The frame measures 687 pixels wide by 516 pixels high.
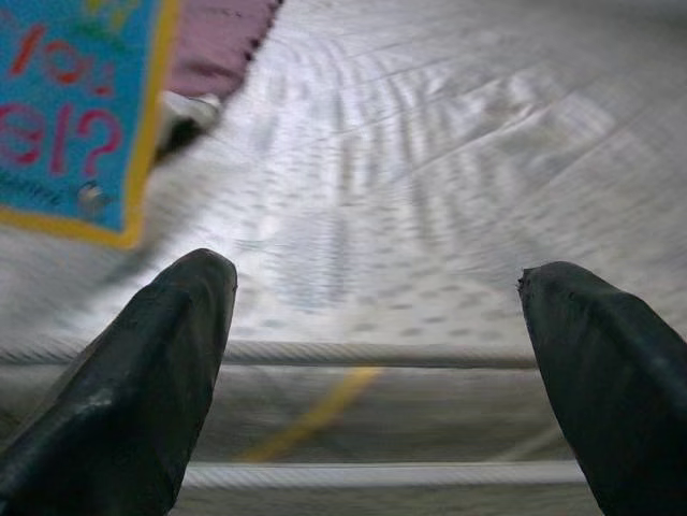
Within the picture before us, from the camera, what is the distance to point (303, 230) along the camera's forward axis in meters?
0.33

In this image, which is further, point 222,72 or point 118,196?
point 222,72

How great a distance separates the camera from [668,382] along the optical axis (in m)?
0.06

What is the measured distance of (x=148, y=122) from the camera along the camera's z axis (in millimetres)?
244

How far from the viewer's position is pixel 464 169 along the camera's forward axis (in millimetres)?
428

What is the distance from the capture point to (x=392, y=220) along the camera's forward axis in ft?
1.14

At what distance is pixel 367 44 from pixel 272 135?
0.41m

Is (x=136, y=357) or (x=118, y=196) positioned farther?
(x=118, y=196)

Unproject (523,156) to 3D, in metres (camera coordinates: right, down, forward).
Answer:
(0.191, -0.103, 0.464)

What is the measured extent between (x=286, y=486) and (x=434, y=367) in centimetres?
10.9

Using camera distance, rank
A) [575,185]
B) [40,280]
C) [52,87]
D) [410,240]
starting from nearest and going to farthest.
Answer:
1. [52,87]
2. [40,280]
3. [410,240]
4. [575,185]

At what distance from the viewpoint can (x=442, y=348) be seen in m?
0.25

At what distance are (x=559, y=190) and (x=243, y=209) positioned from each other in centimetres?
29.4

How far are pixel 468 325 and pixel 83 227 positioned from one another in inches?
9.02

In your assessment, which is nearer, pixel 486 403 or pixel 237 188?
pixel 486 403

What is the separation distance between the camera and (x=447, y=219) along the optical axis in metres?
0.36

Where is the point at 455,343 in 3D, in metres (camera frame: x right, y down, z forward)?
(0.066, 0.052, 0.255)

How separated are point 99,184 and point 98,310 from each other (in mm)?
71

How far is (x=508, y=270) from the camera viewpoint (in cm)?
31.3

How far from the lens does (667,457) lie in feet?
0.20

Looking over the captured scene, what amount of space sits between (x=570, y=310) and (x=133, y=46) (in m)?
0.25

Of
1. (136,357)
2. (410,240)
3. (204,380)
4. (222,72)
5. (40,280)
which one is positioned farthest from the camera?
(222,72)

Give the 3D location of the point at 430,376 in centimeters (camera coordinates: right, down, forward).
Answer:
(4.8, 6.8, 24.2)
